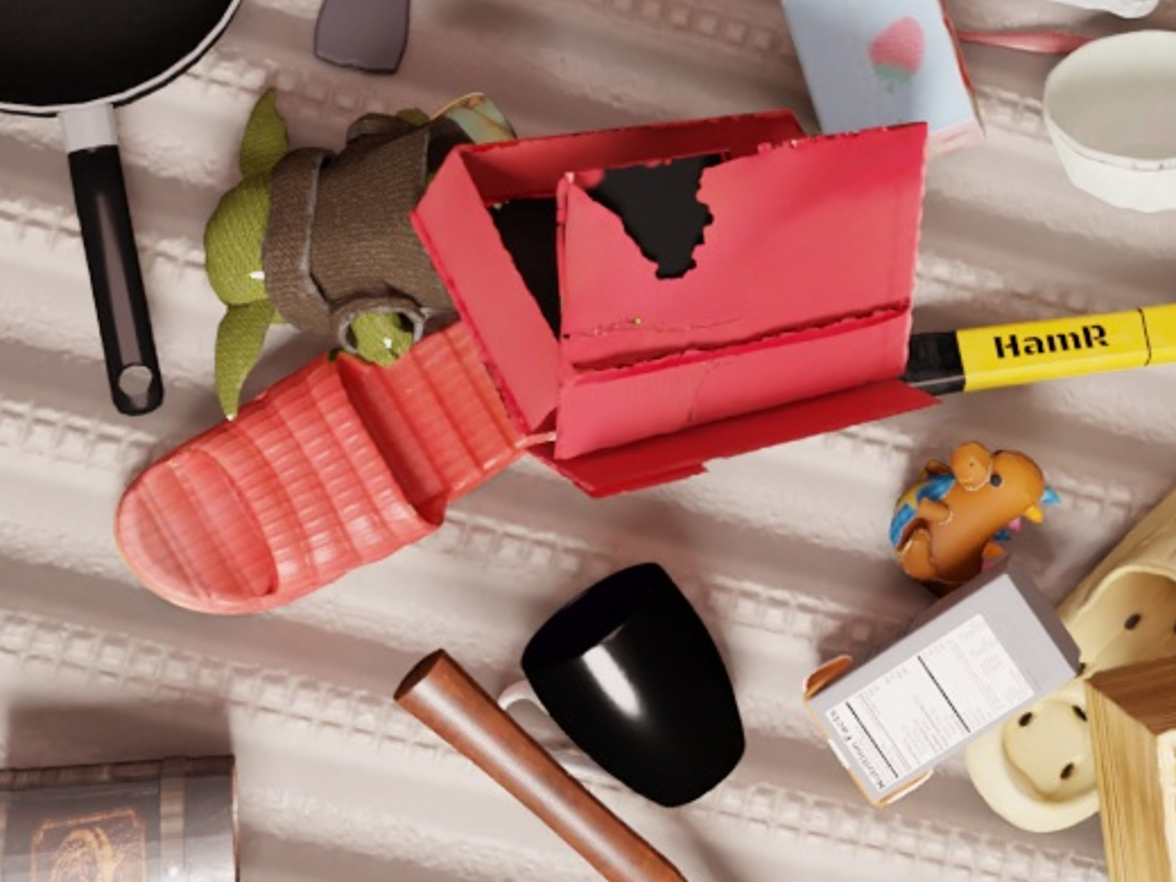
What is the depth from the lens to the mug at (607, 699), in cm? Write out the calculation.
Edges: (537, 628), (742, 760)
Real span across the view ~ 11.9 cm
Span in the image = sqrt((742 - 537)**2 + (760 - 628)**2) = 244 px
Focal length ~ 2080 px
Depth = focal length * real span / span in the image = 2080 * 11.9 / 244 = 101.4 cm
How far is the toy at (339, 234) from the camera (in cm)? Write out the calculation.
Edges: (480, 97), (228, 414)
Real span across the view ~ 19.6 cm
Span in the image = sqrt((480 - 228)**2 + (414 - 97)**2) = 405 px
Depth = focal length * real span / span in the image = 2080 * 19.6 / 405 = 100.7 cm
